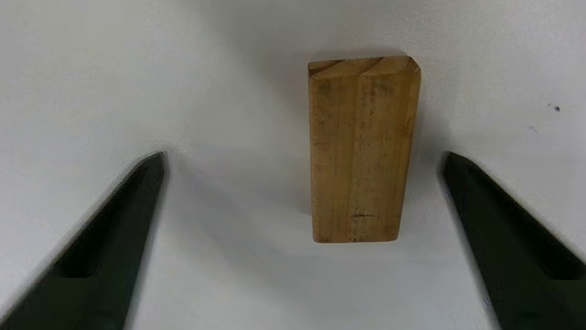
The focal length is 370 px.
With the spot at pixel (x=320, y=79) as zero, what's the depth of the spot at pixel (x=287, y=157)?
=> roughly 27mm
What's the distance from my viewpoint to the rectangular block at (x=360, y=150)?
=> roughly 107mm
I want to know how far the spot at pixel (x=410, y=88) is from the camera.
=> roughly 99mm
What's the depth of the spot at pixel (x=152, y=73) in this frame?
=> roughly 111mm
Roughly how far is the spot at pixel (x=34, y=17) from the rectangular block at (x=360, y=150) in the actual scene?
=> roughly 102mm
